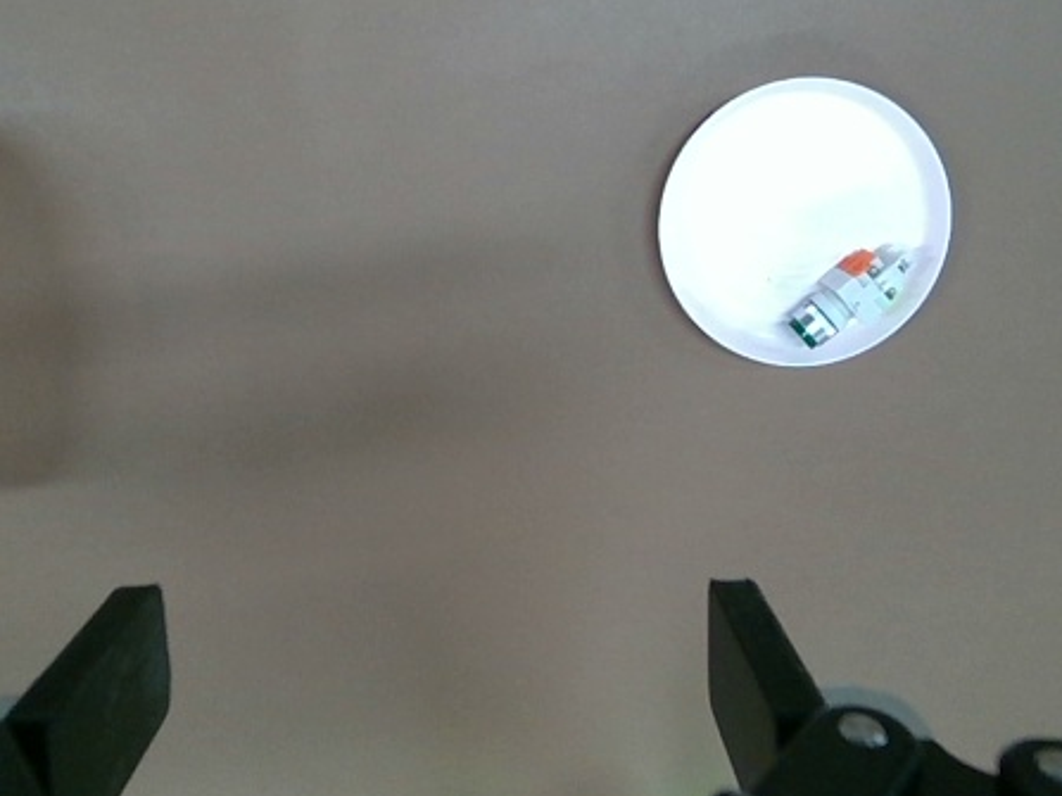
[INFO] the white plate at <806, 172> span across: 0.184 m.
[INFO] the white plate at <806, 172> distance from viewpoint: 0.586 m.
